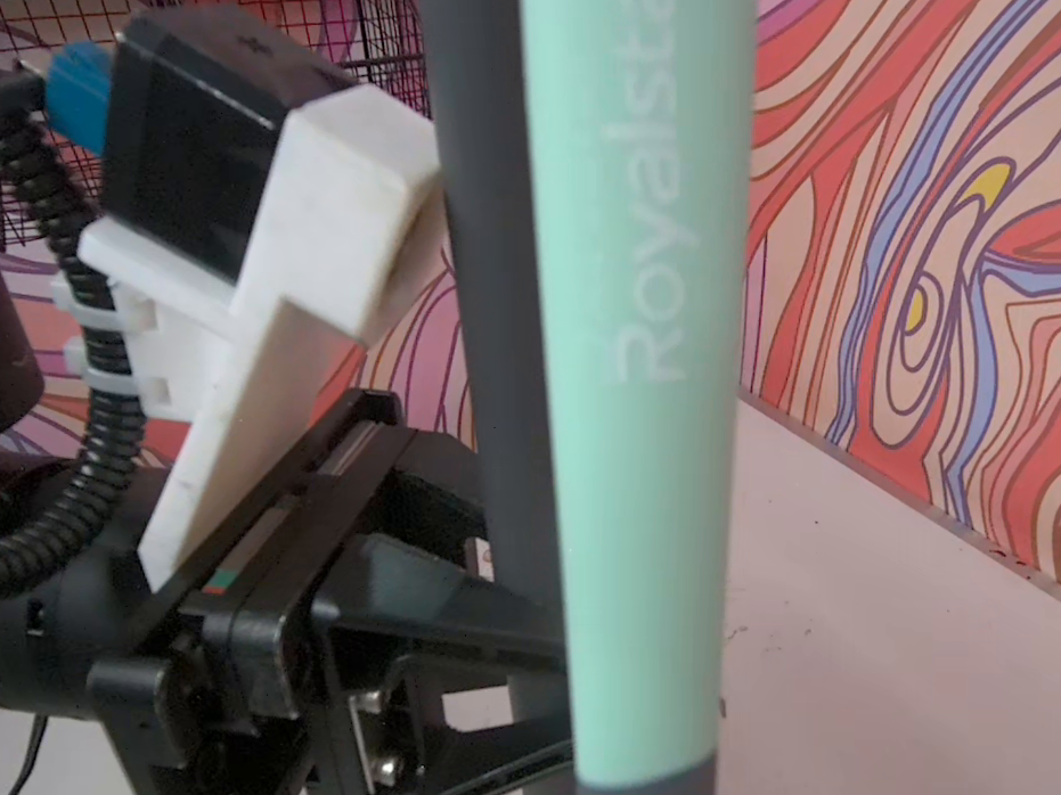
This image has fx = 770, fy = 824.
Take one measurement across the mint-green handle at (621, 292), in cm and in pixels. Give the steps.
Real size ~ 1.3 cm
Edge pixels: (541, 292), (741, 292)
Size in the image = 741 - 541 = 200 px
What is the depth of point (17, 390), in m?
0.17
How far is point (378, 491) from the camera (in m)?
0.17
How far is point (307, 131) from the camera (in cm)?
11.4
